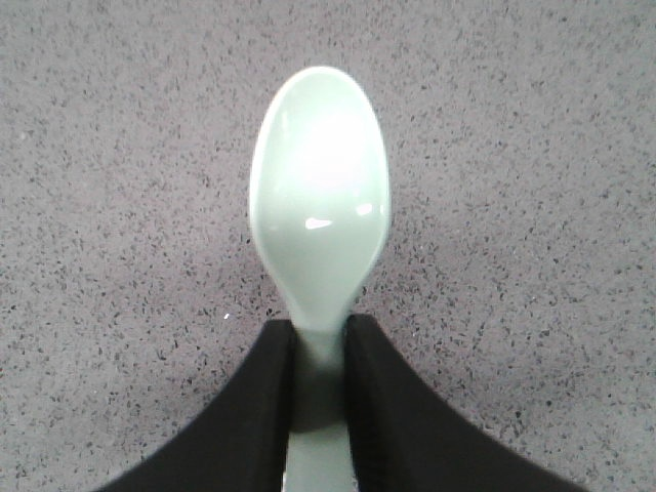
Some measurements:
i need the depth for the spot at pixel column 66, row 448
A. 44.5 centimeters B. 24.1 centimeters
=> B
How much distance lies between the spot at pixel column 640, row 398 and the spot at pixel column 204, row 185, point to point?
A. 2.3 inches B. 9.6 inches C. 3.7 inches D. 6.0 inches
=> B
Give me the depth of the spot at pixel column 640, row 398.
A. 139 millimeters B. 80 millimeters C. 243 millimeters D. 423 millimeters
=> C
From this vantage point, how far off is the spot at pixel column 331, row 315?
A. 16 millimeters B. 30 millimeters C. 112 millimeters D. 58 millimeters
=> C
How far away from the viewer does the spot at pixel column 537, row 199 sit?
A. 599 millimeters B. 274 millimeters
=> B
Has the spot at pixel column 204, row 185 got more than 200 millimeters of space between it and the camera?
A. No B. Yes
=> B
